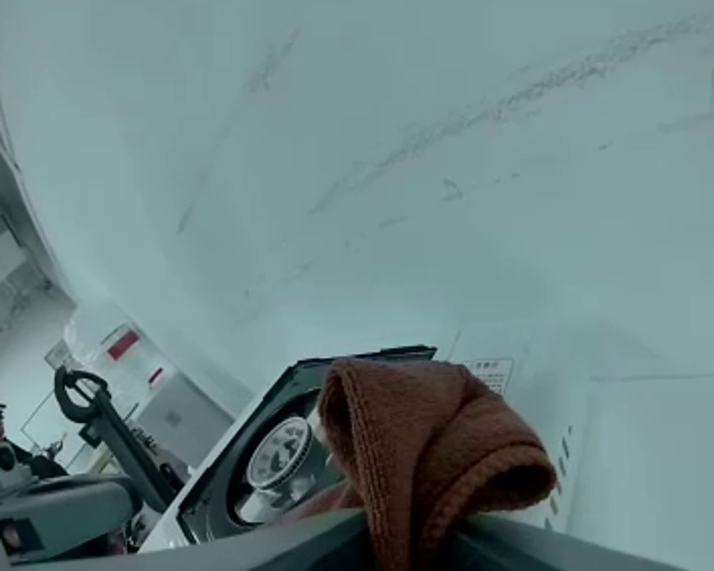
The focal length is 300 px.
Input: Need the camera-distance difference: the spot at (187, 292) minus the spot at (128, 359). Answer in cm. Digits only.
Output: -63.3
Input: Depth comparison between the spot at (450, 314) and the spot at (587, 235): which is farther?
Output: spot at (450, 314)
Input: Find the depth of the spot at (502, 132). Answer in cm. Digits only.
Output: 14.9
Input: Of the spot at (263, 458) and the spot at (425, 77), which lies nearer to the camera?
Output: spot at (425, 77)
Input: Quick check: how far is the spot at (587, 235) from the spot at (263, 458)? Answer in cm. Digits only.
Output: 28.6
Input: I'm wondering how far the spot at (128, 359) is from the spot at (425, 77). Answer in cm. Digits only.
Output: 153.1
